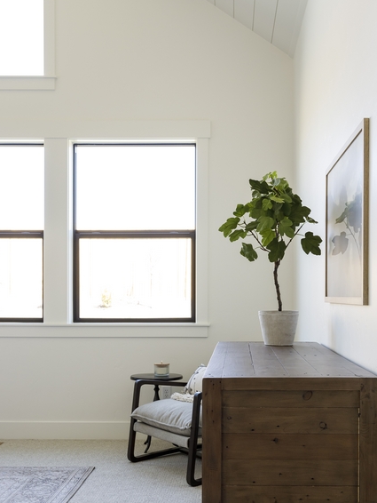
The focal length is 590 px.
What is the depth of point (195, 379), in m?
3.952
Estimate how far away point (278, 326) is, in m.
2.766
